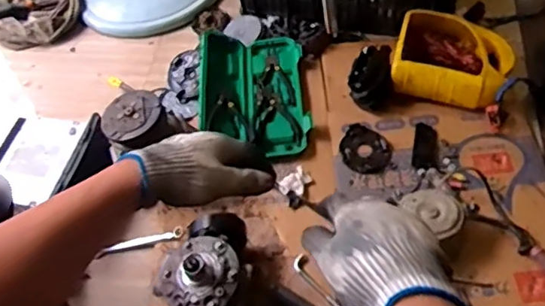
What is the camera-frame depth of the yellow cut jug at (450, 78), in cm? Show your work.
Opposite edges: (395, 44), (510, 72)
Physical size parallel to the image plane: about 23.2 cm
Size in the image = sqrt((510 - 395)^2 + (72 - 44)^2) = 118 px
Focal length: about 590 px
Distance = focal length * physical size / size in the image = 590 * 23.2 / 118 = 116.0 cm
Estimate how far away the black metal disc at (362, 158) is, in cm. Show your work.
Opposite edges: (341, 139), (389, 163)
Physical size parallel to the image plane: about 10.2 cm
Size in the image = sqrt((389 - 341)^2 + (163 - 139)^2) = 54 px
Distance = focal length * physical size / size in the image = 590 * 10.2 / 54 = 111.4 cm
